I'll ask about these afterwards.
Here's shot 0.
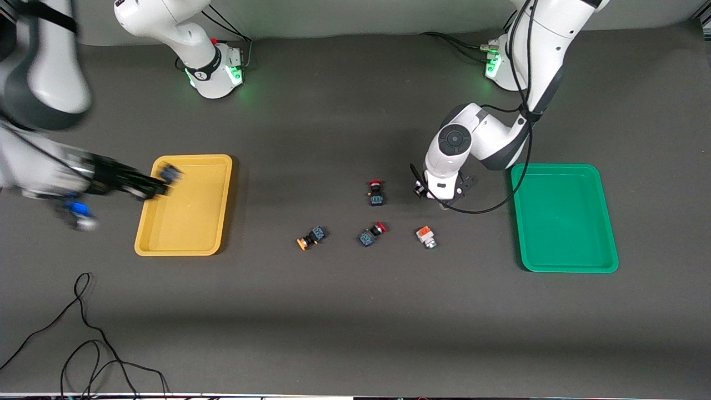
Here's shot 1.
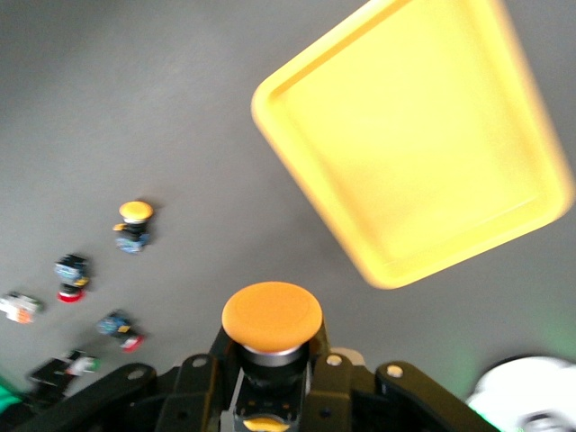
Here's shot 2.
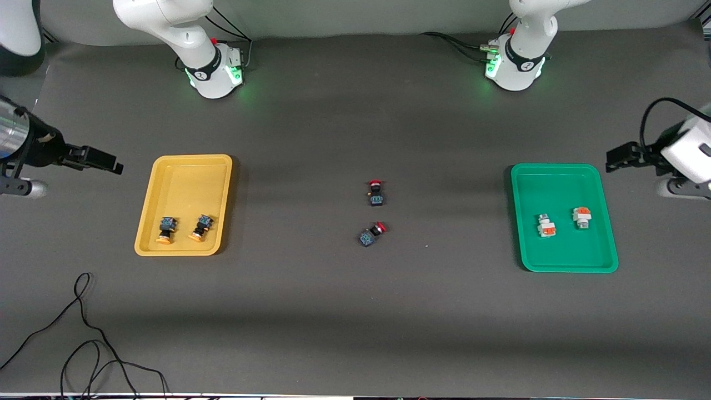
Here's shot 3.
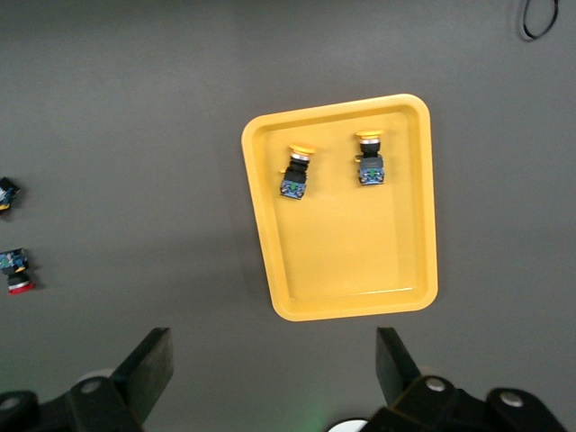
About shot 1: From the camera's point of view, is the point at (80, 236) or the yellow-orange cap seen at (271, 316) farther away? the point at (80, 236)
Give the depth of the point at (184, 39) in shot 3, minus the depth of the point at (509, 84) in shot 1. 12.8 centimetres
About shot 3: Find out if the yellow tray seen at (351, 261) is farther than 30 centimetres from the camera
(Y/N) Y
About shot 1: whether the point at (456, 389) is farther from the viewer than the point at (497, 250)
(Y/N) Y
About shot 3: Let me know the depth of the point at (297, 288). around 59.1 centimetres
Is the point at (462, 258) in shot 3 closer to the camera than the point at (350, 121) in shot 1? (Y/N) N
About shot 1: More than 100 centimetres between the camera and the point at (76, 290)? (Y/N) N
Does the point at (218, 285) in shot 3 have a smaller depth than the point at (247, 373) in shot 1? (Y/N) N
